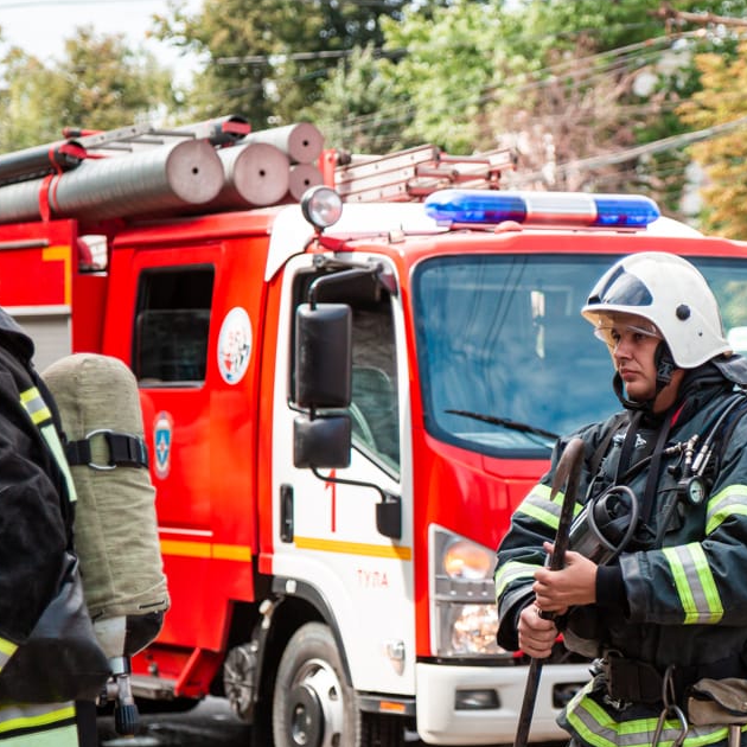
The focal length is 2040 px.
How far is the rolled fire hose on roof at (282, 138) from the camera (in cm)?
992.2
